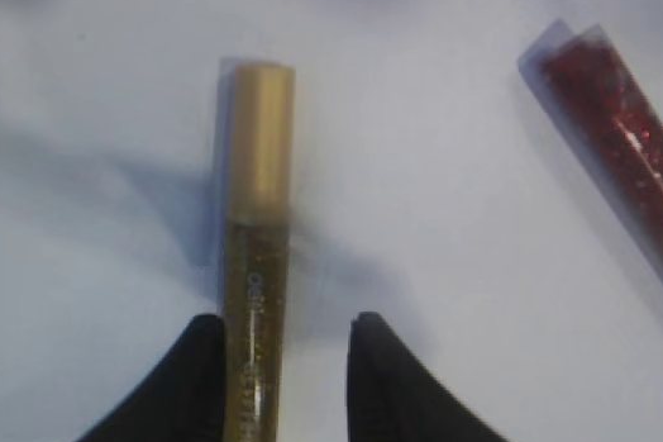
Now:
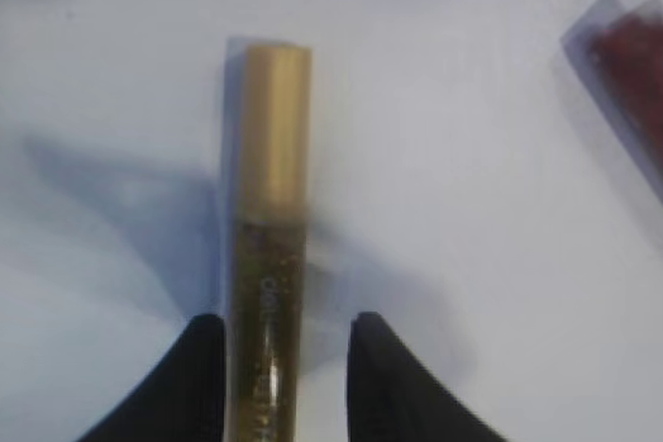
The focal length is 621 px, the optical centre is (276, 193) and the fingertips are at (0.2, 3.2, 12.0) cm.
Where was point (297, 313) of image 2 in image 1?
[282, 306]
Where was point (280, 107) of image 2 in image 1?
[266, 119]
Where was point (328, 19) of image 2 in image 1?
[310, 42]
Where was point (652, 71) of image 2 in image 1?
[596, 88]
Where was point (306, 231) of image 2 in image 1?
[289, 230]
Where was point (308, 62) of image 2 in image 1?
[291, 81]
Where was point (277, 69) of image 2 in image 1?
[264, 87]
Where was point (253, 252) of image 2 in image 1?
[242, 250]
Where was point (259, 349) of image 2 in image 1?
[246, 339]
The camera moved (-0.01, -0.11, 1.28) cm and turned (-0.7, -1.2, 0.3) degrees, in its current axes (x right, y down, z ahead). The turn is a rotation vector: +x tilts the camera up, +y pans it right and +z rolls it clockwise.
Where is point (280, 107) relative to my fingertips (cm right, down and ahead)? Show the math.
Same point in image 1: (266, 119)
Lens distortion: small
With the camera's turn undone = (266, 119) rotated by (0.7, 1.2, -0.3) degrees = (279, 111)
Parallax in y = 111 - 107 = 4 px, too small to triangulate
Depth: about 10.8 cm
Right of the camera = (x - centre x) * depth / focal length = (280 - 276) * 10.8 / 621 = 0.1 cm
Down from the camera = (y - centre y) * depth / focal length = (107 - 193) * 10.8 / 621 = -1.5 cm
Offset = (right, down, depth) - fingertips = (0.1, -1.5, 10.8) - (0.2, 3.2, 12.0) = (-0.1, -4.7, -1.2) cm
Between the fingers? no
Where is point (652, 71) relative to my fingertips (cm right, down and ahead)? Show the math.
Same point in image 1: (596, 88)
Lens distortion: small
With the camera's turn undone = (596, 88) rotated by (0.7, 1.2, -0.3) degrees = (613, 77)
Parallax in x = 613 - 652 = -39 px
Pixels from centre = 613 - 276 = 337 px
Depth = (focal length * move right - pixels from centre * move ahead) / parallax = (621 * (-0.01) - 337 * 1.28) / (-39) = (-6.21 - 431.36) / (-39) = -437.57 / (-39) = 11.2 cm
Right of the camera = (x - centre x) * depth / focal length = (652 - 276) * 11.2 / 621 = 6.8 cm
Down from the camera = (y - centre y) * depth / focal length = (71 - 193) * 11.2 / 621 = -2.2 cm
Offset = (right, down, depth) - fingertips = (6.8, -2.2, 11.2) - (0.2, 3.2, 12.0) = (6.6, -5.4, -0.8) cm
Between the fingers? no
